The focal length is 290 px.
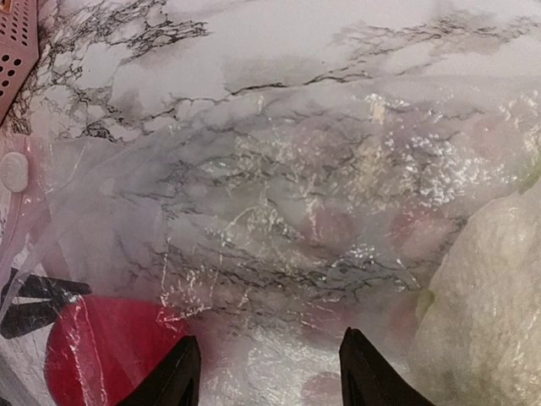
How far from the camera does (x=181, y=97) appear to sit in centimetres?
15.2

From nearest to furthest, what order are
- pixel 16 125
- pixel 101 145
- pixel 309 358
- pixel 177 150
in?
pixel 309 358, pixel 177 150, pixel 101 145, pixel 16 125

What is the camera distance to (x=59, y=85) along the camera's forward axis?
200mm

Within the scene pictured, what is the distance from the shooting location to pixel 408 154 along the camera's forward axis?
0.114 meters

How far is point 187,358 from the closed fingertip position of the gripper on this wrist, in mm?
30

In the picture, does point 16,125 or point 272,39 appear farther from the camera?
point 16,125

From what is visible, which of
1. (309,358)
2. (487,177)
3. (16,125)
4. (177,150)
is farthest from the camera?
(16,125)

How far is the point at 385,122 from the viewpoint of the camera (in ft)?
0.385

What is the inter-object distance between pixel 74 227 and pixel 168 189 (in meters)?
0.093

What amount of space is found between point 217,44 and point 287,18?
0.042 meters

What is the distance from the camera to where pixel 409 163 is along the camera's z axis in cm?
11.4

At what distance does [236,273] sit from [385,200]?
0.251 ft

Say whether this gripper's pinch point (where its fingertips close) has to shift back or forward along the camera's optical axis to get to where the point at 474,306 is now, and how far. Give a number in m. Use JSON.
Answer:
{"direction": "back", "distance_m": 0.030}

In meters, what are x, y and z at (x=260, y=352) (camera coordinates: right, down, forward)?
(-0.002, 0.075, 0.131)

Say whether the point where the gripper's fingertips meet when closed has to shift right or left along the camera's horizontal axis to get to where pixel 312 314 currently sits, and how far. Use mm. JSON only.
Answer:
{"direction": "right", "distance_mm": 19}

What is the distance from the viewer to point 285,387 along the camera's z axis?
12.6cm

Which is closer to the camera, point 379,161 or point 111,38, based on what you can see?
point 379,161

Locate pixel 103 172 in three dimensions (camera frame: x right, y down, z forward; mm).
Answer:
(-104, -19, 169)

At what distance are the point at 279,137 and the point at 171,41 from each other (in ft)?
0.328

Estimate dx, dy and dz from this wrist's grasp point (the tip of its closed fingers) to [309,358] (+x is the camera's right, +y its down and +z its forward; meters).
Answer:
(0.019, 0.023, 0.029)

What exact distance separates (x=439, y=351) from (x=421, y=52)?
4.98 inches

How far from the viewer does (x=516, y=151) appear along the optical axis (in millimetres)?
96

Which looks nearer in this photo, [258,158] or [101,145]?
[258,158]

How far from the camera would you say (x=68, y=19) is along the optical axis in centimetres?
21.1

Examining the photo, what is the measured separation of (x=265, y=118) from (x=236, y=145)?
19 millimetres

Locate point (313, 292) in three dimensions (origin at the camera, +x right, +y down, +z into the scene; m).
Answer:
(0.022, 0.041, 0.124)

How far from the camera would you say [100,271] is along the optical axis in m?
0.168
